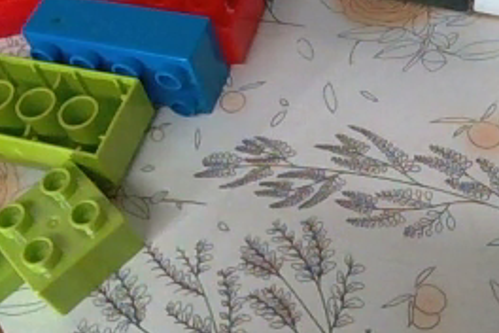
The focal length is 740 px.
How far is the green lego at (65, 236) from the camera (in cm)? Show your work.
Actual size ~ 3.6 cm
Edge pixels: (27, 192), (103, 281)
Apparent size = sqrt((103 - 27)**2 + (281 - 192)**2) = 117 px
Distance = focal length * actual size / apparent size = 740 * 3.6 / 117 = 22.8 cm
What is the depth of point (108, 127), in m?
0.234
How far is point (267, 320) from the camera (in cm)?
21.6
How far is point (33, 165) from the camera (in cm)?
24.5
